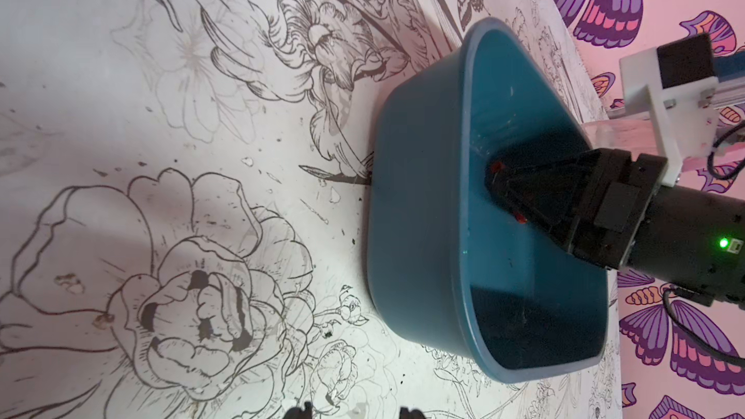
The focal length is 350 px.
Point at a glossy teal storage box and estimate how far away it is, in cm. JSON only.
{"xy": [489, 256], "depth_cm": 28.4}
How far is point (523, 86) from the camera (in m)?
0.211
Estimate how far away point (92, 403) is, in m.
0.105
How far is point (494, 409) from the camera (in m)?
0.278
